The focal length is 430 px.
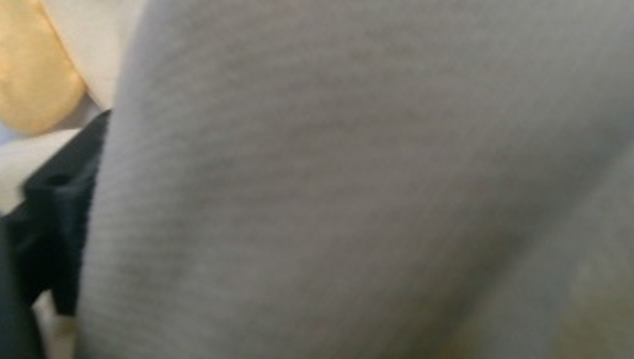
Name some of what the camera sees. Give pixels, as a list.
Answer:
- soft ribbed fabric (395, 168)

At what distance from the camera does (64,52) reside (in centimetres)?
11.2

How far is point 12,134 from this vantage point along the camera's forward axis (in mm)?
116

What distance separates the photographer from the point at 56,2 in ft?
0.36

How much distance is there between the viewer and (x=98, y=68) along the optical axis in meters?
0.11

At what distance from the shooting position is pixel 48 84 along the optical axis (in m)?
0.11
